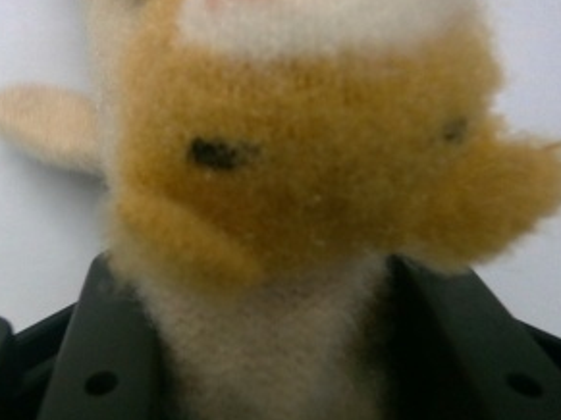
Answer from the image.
Estimate how far the spot at pixel (x=70, y=197) lies from the spot at pixel (x=85, y=14) in the physical scene.
(1) 3.0 cm (2) 11.7 cm (3) 6.0 cm (4) 1.5 cm
(3) 6.0 cm

For this image, determine the depth of the spot at pixel (x=85, y=14).
(1) 20.7 cm (2) 12.4 cm
(2) 12.4 cm

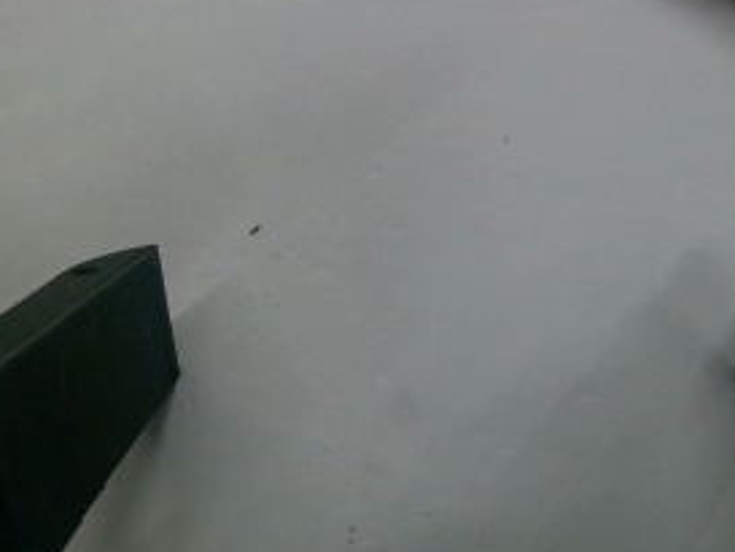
Estimate how far the spot at pixel (x=327, y=12) lies from the spot at pixel (x=580, y=130) in the physical scene.
(1) 6.1 cm (2) 11.5 cm (3) 21.7 cm
(1) 6.1 cm

For this image, determine the depth of the spot at pixel (x=265, y=364).
(1) 4.8 cm (2) 9.7 cm
(2) 9.7 cm

